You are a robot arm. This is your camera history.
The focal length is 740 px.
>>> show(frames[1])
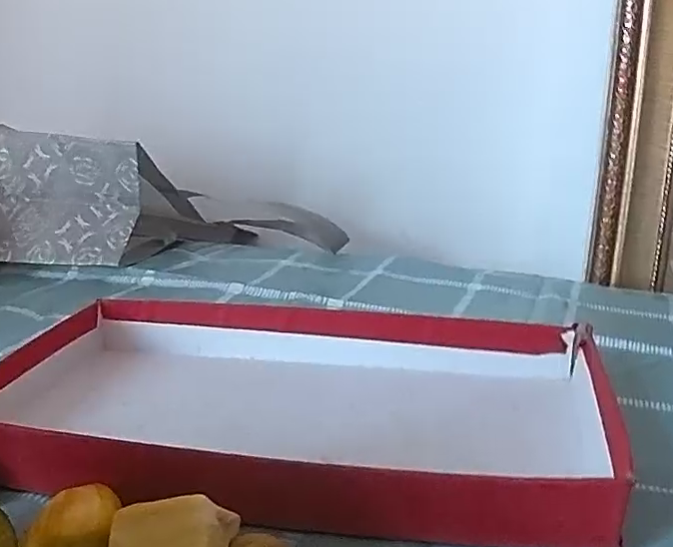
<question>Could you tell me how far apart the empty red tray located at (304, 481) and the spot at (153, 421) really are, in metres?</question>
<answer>0.135</answer>
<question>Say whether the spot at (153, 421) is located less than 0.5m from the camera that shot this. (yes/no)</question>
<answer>yes</answer>
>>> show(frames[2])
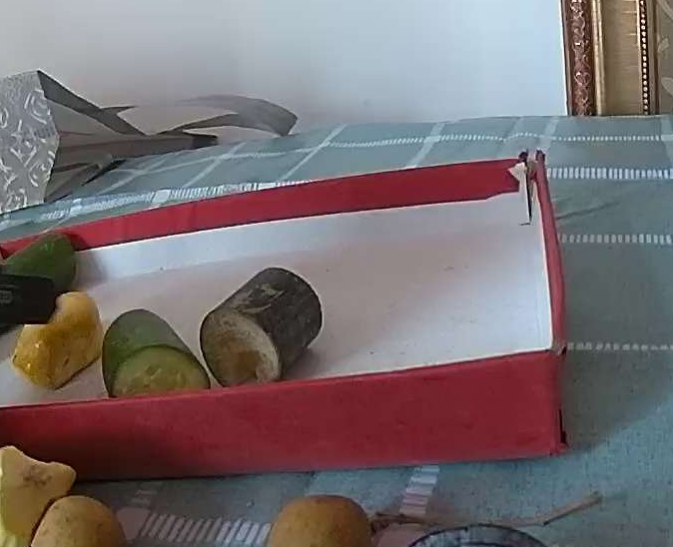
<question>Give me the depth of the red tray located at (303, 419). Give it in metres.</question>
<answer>0.208</answer>
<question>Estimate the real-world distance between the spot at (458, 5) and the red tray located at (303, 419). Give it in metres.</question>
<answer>0.643</answer>
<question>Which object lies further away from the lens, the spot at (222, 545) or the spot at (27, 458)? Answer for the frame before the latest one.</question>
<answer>spot at (27, 458)</answer>
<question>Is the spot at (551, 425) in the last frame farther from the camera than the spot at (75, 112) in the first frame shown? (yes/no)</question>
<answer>no</answer>
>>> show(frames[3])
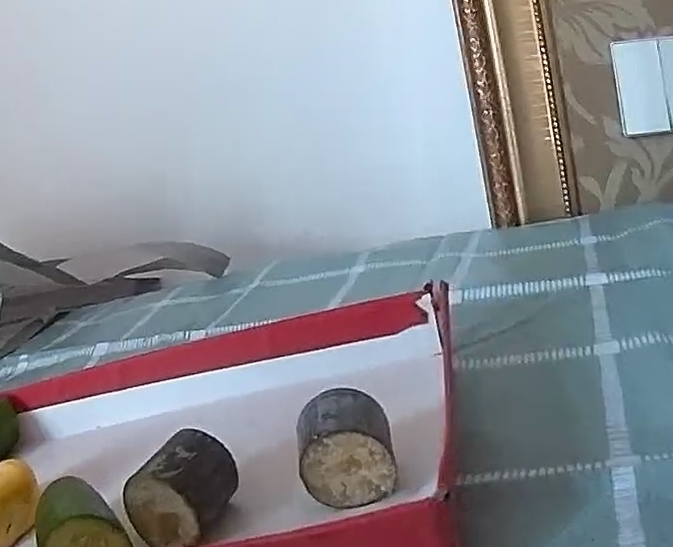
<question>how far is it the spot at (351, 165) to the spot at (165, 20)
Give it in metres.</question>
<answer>0.283</answer>
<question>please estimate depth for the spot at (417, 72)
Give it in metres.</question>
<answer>0.766</answer>
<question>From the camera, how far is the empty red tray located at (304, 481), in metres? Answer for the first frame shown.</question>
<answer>0.278</answer>
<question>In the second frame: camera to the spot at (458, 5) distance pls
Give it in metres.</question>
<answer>0.746</answer>
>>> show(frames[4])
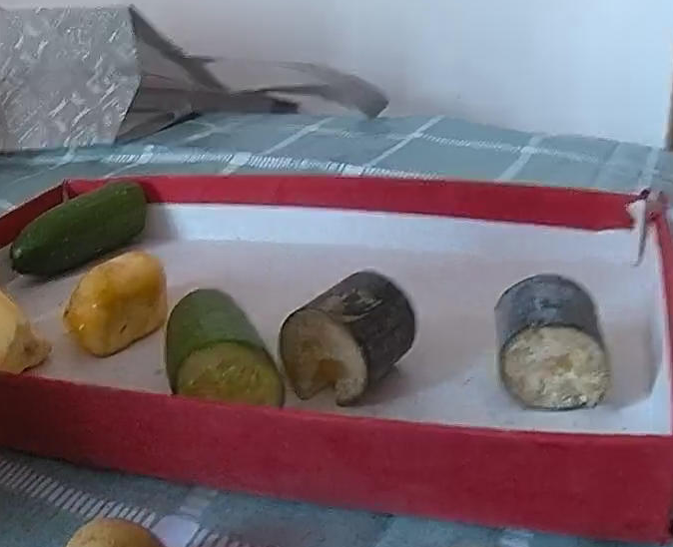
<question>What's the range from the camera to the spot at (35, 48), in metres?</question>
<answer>0.603</answer>
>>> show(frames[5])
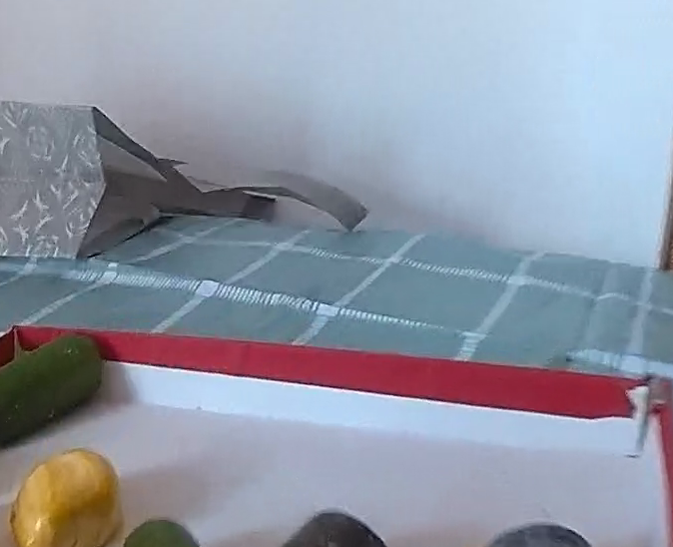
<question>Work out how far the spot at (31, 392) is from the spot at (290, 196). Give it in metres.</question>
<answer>0.397</answer>
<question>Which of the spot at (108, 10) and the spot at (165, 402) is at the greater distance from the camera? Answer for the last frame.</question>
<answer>spot at (108, 10)</answer>
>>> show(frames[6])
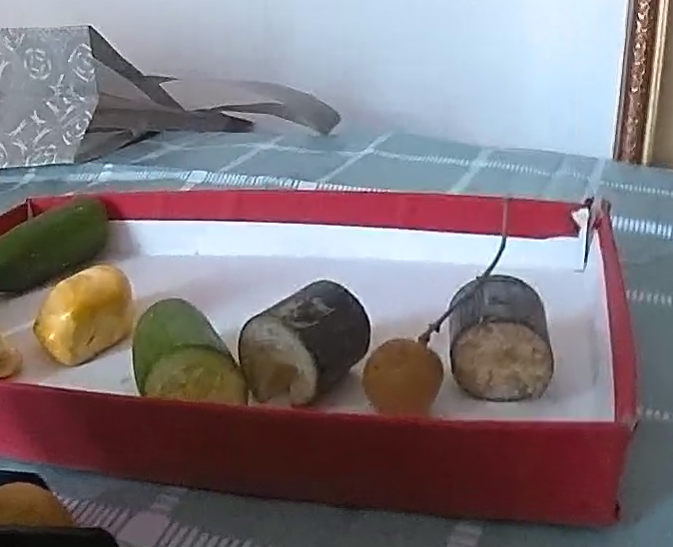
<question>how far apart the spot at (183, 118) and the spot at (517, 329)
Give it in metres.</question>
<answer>0.543</answer>
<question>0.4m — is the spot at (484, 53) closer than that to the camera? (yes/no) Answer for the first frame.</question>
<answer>no</answer>
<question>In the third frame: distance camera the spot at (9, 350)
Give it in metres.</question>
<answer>0.620</answer>
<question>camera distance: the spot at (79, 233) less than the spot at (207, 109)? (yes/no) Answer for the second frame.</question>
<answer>yes</answer>
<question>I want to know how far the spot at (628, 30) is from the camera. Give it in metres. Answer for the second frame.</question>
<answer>0.613</answer>
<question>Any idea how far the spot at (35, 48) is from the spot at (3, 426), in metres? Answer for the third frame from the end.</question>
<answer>0.482</answer>
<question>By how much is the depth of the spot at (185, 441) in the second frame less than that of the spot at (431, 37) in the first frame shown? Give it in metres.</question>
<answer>0.635</answer>
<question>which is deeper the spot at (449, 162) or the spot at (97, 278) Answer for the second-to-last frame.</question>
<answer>spot at (449, 162)</answer>
